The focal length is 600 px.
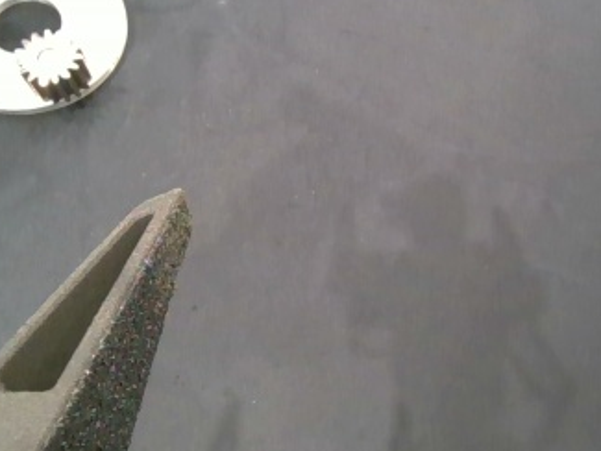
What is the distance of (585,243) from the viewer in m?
0.423

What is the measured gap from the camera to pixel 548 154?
44.5cm

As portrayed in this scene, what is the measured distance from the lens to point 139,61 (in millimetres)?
458

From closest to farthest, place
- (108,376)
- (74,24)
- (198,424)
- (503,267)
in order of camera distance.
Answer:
1. (108,376)
2. (198,424)
3. (503,267)
4. (74,24)

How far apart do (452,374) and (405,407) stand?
0.126ft

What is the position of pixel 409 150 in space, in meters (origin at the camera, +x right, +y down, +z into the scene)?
(0.082, -0.056, 0.443)

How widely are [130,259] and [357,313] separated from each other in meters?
0.309

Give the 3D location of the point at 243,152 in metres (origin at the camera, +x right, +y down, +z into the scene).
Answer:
(-0.040, -0.052, 0.438)

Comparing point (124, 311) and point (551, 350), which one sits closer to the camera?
point (124, 311)

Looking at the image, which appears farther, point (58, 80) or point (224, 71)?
point (224, 71)

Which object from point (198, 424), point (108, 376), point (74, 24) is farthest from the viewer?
point (74, 24)

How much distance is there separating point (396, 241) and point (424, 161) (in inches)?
2.61

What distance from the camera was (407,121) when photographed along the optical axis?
1.476 ft

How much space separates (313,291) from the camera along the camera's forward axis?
407mm

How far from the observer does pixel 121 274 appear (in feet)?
0.337

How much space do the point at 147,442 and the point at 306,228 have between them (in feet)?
0.555

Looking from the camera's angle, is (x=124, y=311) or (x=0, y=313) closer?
(x=124, y=311)

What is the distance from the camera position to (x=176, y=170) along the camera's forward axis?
0.431 metres

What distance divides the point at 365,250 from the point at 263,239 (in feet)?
0.231

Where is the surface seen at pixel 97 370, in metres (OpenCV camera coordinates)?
(-0.028, 0.020, 0.087)

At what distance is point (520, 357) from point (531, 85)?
0.216m

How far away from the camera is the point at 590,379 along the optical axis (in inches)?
15.43

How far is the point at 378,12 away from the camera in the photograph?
481mm
